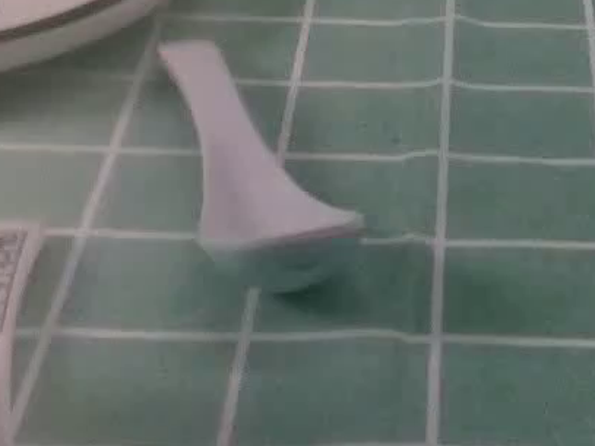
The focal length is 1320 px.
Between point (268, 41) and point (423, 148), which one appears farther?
point (268, 41)

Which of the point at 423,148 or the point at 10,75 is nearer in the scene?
the point at 423,148

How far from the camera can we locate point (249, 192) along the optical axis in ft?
1.18

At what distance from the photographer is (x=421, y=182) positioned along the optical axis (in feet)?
1.25

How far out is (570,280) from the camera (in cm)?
34.3

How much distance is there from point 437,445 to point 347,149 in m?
0.12

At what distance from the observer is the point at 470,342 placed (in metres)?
0.33

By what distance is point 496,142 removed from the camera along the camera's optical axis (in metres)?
0.40

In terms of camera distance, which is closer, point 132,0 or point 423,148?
point 423,148

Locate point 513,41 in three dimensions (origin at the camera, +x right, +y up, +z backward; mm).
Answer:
(71, 60, -441)

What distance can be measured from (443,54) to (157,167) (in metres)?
0.10

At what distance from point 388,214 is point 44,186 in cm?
9.6

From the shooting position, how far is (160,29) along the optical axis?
1.500 ft

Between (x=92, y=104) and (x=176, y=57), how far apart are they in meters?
0.03

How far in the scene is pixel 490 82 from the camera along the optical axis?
42.2 cm

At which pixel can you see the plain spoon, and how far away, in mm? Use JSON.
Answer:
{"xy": [247, 190], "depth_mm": 360}

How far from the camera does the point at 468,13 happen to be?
45.6 cm

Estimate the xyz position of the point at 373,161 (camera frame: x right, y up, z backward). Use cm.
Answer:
(2.2, 1.8, -39.2)
